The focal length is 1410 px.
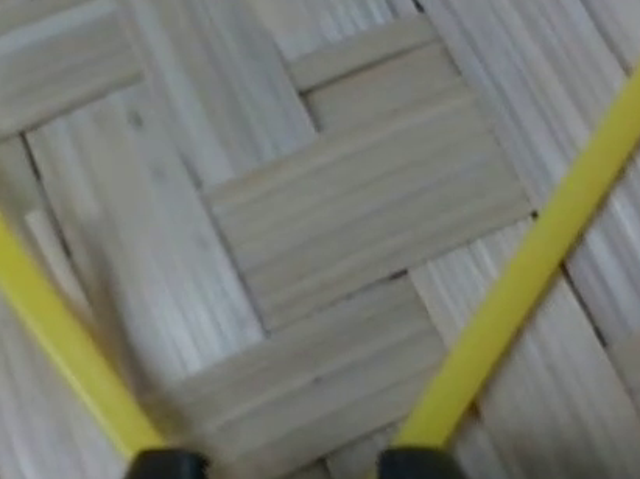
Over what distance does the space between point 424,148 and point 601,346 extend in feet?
0.082

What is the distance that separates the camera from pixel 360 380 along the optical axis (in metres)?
0.129

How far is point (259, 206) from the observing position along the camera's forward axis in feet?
0.454

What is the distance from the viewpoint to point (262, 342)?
0.435 feet

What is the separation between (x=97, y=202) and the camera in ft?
0.461

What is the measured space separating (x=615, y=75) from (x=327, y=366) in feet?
0.131

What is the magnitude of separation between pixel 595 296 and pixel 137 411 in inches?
1.72

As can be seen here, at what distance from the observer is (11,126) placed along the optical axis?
0.475 ft

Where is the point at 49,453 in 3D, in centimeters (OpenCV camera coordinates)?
(-2.5, 2.0, 13.1)

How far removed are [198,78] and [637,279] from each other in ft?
0.158

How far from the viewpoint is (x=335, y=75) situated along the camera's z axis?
0.467 feet

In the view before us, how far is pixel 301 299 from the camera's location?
0.134m

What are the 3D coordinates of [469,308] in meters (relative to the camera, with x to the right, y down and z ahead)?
(0.014, 0.006, 0.132)

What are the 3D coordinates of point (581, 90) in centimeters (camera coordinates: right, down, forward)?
(2.5, -1.4, 13.8)

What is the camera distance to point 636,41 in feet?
0.456

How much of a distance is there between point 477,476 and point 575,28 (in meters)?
0.045

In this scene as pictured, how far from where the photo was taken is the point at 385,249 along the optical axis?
0.441 feet
